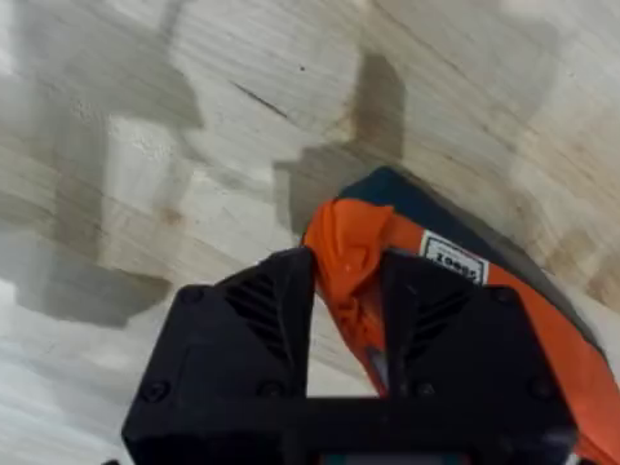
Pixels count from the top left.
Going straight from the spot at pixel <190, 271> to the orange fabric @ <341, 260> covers 12.2 cm.
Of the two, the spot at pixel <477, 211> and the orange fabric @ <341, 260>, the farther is the spot at pixel <477, 211>.
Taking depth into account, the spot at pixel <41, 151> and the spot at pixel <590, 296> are 32.0 cm apart.
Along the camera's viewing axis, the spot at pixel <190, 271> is 28.8 cm out.
